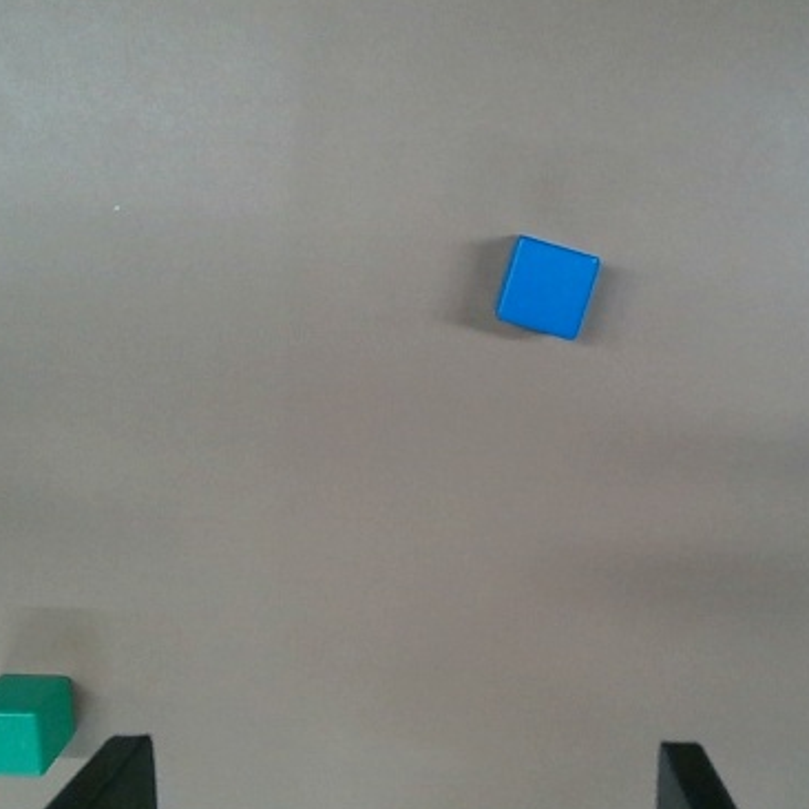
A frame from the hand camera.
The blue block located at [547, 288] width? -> about 2.0 inches
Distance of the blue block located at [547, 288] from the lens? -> about 19.5 inches
